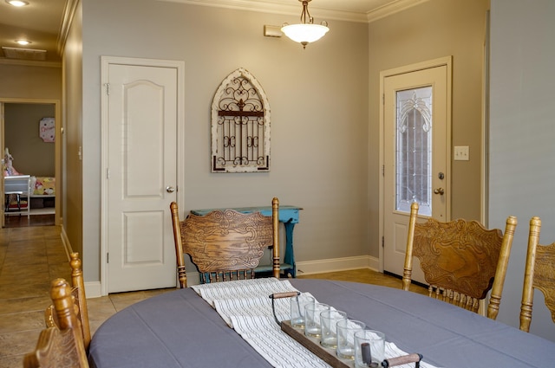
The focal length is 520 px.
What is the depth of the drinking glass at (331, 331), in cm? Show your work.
Edges: (335, 309), (322, 346)
True size ≈ 10.2 cm
Size in the image = √((335 - 322)² + (346 - 309)²) = 39 px
Distance = focal length × true size / size in the image = 520 × 10.2 / 39 = 136.0 cm
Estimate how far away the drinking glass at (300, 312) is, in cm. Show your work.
Edges: (307, 293), (293, 326)
True size ≈ 10.5 cm
Size in the image = √((307 - 293)² + (326 - 293)²) = 36 px
Distance = focal length × true size / size in the image = 520 × 10.5 / 36 = 151.7 cm
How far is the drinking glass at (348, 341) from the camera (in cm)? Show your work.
Edges: (350, 319), (350, 359)
True size ≈ 10.0 cm
Size in the image = 359 - 319 = 40 px
Distance = focal length × true size / size in the image = 520 × 10.0 / 40 = 130.0 cm
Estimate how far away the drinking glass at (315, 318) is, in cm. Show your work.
Edges: (316, 302), (316, 338)
True size ≈ 10.1 cm
Size in the image = 338 - 302 = 36 px
Distance = focal length × true size / size in the image = 520 × 10.1 / 36 = 145.9 cm
